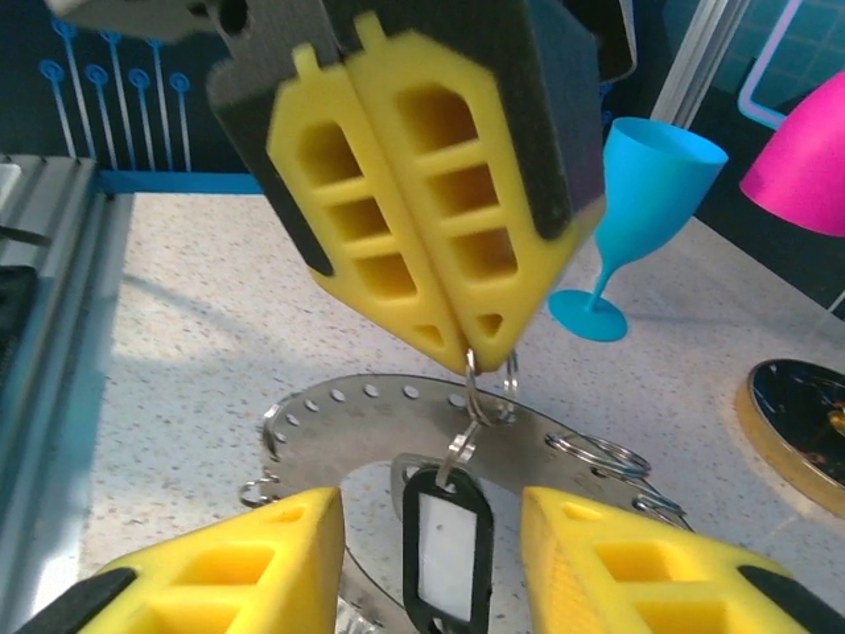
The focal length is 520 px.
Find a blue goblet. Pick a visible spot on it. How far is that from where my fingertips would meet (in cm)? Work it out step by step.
Where the fingertips would meet: pixel (432, 514), depth: about 9.3 cm
Blue goblet: pixel (662, 168), depth: about 34.6 cm
Forward = object depth - fingertip depth = 34.6 - 9.3 = 25.3 cm
Right of the fingertips: about 15.9 cm
Down from the fingertips: about -13.8 cm
Distance = sqrt(forward^2 + right^2 + down^2) = sqrt(25.3^2 + 15.9^2 + (-13.8)^2) = 32.9 cm
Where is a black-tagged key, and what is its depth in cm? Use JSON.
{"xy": [427, 614], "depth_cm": 12.6}
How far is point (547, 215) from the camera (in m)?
0.075
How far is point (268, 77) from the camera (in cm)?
7.4
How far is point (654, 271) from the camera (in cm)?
57.5
